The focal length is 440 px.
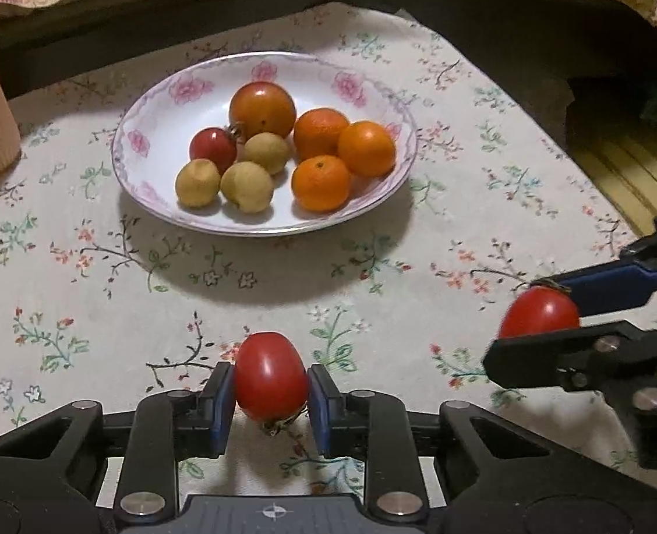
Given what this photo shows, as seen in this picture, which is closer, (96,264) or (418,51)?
(96,264)

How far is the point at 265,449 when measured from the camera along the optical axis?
0.17 metres

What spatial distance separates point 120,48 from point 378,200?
0.946ft

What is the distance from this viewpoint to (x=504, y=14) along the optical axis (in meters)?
0.50

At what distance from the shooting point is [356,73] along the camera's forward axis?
29.4 centimetres

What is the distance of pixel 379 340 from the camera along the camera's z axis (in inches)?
8.25

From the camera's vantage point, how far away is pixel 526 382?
0.431 feet

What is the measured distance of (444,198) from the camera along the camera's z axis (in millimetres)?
271

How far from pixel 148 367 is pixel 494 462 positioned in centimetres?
16.5

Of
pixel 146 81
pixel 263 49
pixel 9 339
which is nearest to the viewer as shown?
pixel 9 339

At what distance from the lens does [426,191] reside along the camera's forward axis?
0.27 metres

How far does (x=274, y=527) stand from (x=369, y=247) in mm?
197

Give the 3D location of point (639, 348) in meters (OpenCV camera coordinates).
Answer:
(0.082, 0.020, 0.092)

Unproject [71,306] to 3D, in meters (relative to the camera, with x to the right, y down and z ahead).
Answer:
(-0.135, 0.021, 0.202)

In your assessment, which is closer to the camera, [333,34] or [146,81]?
[146,81]

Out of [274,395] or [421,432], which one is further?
[274,395]

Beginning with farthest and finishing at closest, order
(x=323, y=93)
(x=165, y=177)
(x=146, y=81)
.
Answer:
1. (x=146, y=81)
2. (x=323, y=93)
3. (x=165, y=177)

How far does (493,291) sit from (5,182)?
13.30 inches

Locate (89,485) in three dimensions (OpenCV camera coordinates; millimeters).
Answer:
(-48, 46, 72)

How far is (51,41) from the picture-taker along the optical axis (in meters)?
0.29

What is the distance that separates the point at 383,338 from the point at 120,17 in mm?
344

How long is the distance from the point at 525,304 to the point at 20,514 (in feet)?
0.51

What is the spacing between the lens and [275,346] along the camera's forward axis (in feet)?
0.51
